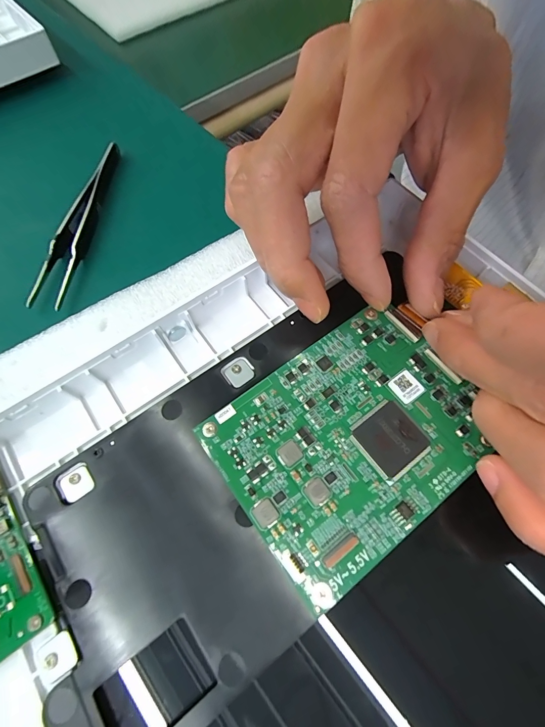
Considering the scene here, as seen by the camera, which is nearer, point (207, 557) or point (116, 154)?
point (207, 557)

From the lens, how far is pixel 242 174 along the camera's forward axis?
0.12 m

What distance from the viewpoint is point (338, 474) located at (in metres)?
0.11

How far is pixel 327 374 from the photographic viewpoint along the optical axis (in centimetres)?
12.6

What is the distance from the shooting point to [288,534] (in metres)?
0.10

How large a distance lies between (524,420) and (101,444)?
0.447 feet

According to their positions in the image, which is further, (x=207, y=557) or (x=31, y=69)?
(x=31, y=69)

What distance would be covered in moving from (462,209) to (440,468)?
0.10 m

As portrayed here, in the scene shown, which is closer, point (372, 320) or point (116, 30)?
point (372, 320)

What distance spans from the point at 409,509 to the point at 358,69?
0.14m

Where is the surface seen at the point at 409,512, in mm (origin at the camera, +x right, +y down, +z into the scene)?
(44, 48, 107)

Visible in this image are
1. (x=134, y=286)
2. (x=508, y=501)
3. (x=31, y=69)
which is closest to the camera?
(x=508, y=501)

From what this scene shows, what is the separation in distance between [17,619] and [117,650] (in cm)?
3.3

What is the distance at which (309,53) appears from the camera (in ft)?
0.35

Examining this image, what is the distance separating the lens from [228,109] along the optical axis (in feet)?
1.04

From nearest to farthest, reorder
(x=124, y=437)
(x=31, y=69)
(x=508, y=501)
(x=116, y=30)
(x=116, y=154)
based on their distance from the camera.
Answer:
(x=508, y=501), (x=124, y=437), (x=116, y=154), (x=31, y=69), (x=116, y=30)

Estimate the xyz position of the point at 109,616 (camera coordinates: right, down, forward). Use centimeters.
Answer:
(-4.9, 7.7, 10.0)

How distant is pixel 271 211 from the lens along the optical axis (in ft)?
0.35

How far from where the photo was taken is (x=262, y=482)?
111mm

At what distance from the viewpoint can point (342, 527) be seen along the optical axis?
106 millimetres

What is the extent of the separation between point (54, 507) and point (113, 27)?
959mm

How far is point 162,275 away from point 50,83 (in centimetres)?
21.9

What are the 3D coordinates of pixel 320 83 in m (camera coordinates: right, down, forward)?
(0.015, -0.090, 0.105)
